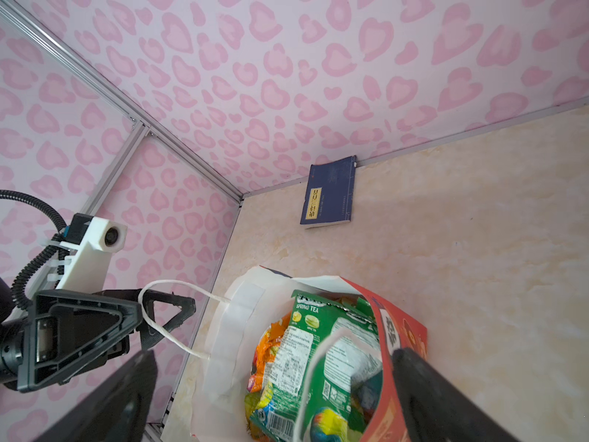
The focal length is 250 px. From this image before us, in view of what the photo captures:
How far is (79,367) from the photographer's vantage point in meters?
0.175

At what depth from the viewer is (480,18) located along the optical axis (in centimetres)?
39.4

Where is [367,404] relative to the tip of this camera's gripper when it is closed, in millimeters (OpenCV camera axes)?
(76, 107, 140)

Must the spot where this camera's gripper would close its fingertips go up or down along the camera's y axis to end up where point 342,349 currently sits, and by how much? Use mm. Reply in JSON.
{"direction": "down", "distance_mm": 64}

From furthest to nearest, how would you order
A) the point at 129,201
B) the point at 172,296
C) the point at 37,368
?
the point at 129,201, the point at 172,296, the point at 37,368

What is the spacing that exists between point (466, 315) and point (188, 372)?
664 millimetres

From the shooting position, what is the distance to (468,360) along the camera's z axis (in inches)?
14.07

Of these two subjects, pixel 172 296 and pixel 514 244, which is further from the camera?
pixel 514 244

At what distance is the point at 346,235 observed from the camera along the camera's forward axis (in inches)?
22.41

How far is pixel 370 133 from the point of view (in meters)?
0.604

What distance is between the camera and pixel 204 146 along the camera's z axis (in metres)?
0.786

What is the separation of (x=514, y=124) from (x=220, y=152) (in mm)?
711

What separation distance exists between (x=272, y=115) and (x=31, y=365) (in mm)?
594

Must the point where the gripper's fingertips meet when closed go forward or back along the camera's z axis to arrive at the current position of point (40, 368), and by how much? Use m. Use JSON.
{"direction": "forward", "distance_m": 0.070}

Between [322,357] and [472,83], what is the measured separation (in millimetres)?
504

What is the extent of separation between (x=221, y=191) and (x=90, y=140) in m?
0.427

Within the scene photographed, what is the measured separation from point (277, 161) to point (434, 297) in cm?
53.0

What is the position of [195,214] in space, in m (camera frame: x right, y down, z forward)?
(-0.354, -0.021, 0.846)

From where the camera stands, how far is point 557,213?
38.2 centimetres

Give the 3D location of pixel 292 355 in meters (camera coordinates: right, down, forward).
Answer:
(-0.003, 0.139, 0.273)

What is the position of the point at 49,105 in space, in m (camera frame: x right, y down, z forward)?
(-0.610, -0.269, 0.559)

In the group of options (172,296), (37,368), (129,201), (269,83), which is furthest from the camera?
(129,201)

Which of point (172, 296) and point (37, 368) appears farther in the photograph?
point (172, 296)

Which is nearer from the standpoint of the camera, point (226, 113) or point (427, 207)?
point (427, 207)

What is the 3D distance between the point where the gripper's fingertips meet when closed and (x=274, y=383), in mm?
209

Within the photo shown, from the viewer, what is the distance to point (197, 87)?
0.604 metres

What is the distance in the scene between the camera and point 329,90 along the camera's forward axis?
0.538m
